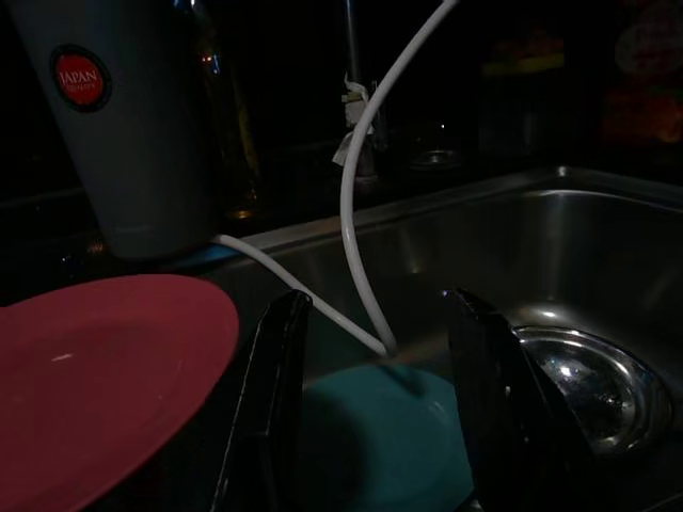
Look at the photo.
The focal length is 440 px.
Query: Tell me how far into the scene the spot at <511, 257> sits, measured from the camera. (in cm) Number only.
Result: 53.5
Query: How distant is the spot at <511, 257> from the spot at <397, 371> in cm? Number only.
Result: 19.7
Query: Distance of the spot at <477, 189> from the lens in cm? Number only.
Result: 52.1
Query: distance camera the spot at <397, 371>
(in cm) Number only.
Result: 50.6
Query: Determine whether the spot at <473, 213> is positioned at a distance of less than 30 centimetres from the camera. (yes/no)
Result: no
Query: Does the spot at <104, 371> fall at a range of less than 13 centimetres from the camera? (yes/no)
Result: no
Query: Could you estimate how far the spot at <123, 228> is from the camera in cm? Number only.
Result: 37.7
